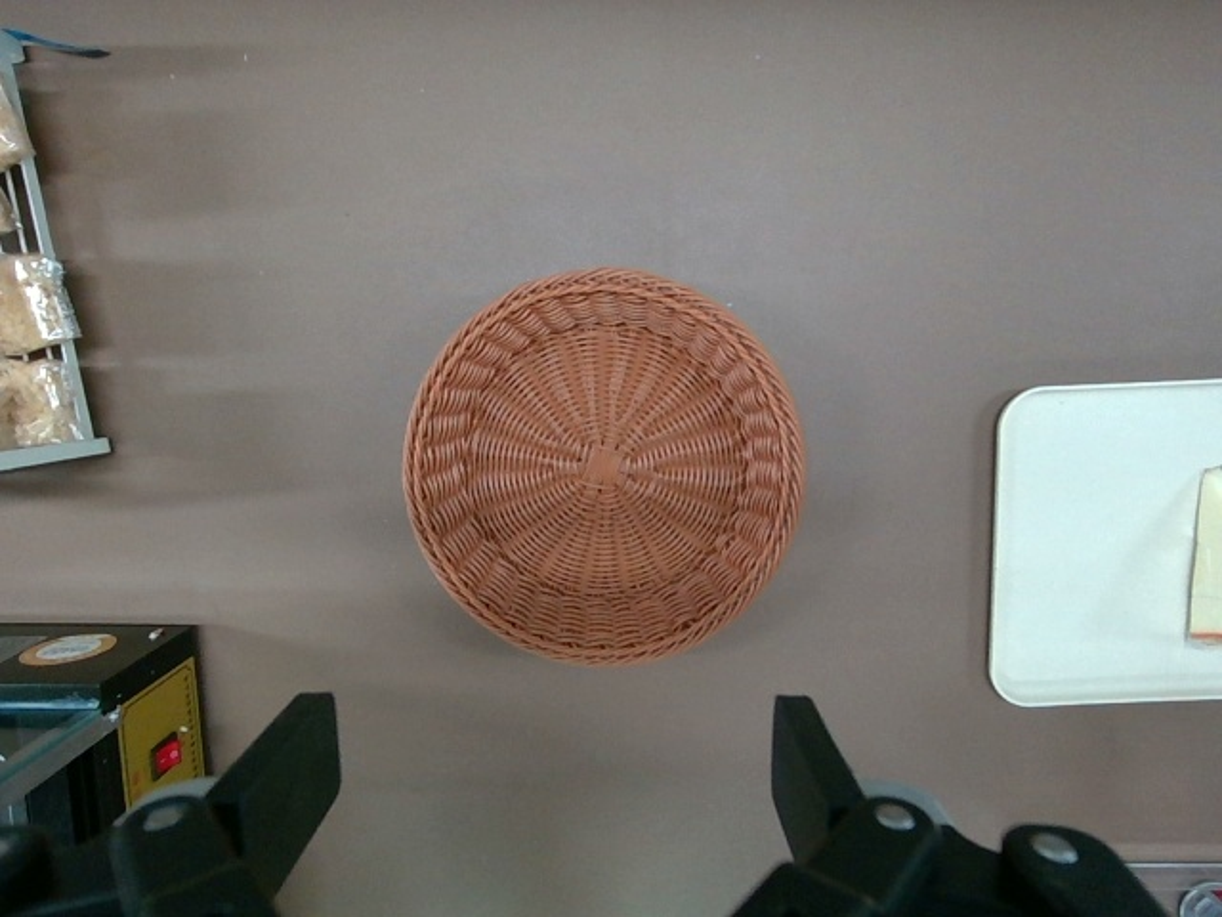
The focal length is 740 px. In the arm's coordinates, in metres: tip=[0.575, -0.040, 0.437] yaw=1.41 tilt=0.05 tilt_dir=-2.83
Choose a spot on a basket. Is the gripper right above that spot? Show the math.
Basket: at (602, 465)
Spot straight below the gripper: (611, 471)
Gap right in the image ≈ -0.007 m
Gap up in the image ≈ 0.005 m
Image right, in the arm's axes = (cos(yaw), sin(yaw)) = (cos(1.41), sin(1.41)) = (0.160, 0.987)
Image up, in the arm's axes = (-sin(yaw), cos(yaw)) = (-0.987, 0.160)
Move = gap right * image right + gap up * image up = -0.007 * (0.160, 0.987) + 0.005 * (-0.987, 0.160) = (-0.006, -0.006) m
New position = tip + move = (0.575, -0.040) + (-0.006, -0.006) = (0.569, -0.046) m
Distance to move = sqrt((-0.006)^2 + (-0.006)^2) = 0.008 m
Lined up (within 0.02 m)? 0.008 < 0.02, so yes
